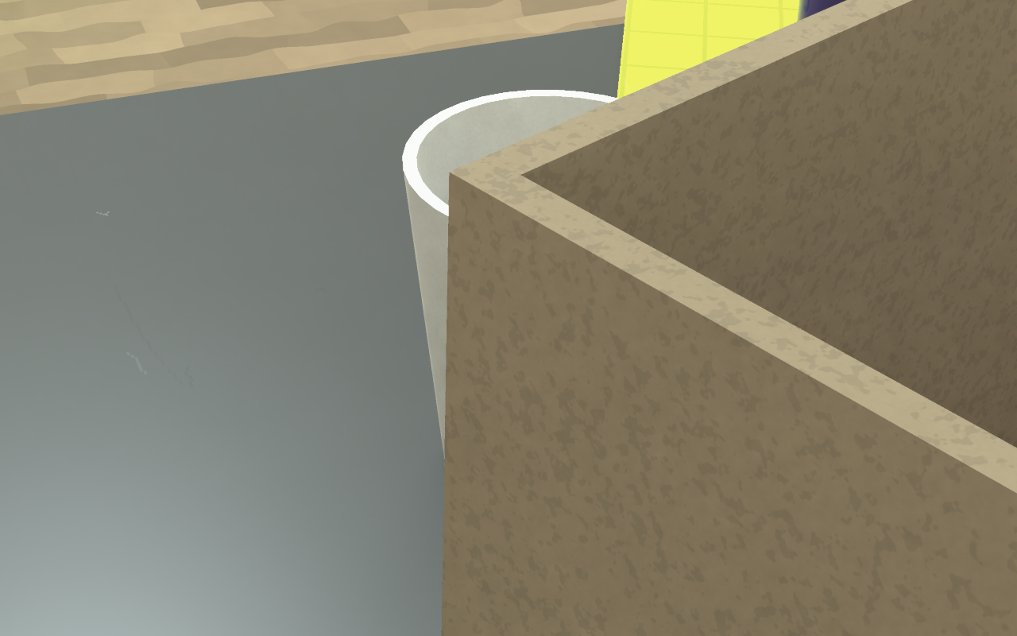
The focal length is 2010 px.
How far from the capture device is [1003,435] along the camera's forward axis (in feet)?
1.22

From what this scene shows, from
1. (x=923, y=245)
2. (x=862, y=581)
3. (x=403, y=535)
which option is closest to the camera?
(x=862, y=581)

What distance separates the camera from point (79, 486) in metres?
0.46

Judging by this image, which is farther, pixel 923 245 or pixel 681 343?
pixel 923 245

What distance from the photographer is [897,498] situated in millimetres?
204

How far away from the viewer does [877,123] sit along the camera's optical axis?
0.29 meters

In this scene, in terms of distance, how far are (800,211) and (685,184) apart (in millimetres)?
30

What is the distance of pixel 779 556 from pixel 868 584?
0.040 feet

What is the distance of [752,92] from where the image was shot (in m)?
0.27

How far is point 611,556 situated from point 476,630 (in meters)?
0.04

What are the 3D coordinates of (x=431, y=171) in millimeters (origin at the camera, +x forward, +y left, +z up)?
(442, 17, 32)

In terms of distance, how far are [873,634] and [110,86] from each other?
2091 mm

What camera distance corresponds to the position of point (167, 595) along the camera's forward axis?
1.411 ft

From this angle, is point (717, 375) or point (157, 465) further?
point (157, 465)

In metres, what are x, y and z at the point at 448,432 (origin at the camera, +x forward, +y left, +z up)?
(0.261, 0.008, -0.015)

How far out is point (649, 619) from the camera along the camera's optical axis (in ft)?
0.80

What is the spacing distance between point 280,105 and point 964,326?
0.32 metres

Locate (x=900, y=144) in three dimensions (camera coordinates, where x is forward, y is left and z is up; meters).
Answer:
(0.300, -0.058, 0.026)

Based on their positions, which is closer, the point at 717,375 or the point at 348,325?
the point at 717,375

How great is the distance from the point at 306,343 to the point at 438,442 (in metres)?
0.05

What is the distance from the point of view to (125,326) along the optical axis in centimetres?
51.4

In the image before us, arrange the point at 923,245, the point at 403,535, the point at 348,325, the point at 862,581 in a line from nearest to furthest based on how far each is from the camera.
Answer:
the point at 862,581
the point at 923,245
the point at 403,535
the point at 348,325

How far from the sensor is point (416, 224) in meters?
0.42
